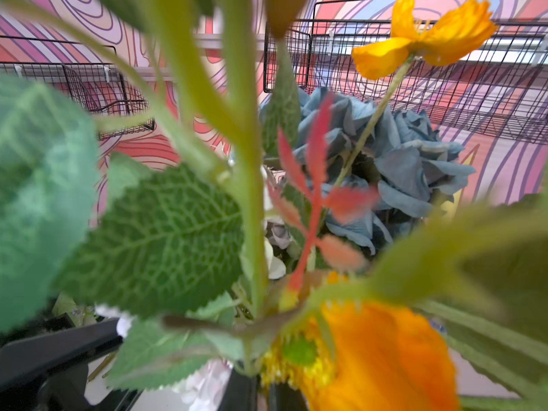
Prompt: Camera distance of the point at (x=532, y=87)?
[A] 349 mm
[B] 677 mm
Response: [A] 349 mm

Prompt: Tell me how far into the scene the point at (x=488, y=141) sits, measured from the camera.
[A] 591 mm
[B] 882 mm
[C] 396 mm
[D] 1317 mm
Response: [C] 396 mm

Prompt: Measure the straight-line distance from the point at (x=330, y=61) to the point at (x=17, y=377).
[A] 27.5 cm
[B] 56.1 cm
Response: [B] 56.1 cm

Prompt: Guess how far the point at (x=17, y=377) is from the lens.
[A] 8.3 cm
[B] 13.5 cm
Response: [A] 8.3 cm

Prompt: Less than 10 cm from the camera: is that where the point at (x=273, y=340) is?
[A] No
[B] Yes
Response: [B] Yes

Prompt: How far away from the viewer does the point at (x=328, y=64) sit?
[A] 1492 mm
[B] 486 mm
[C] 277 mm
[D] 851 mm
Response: [B] 486 mm

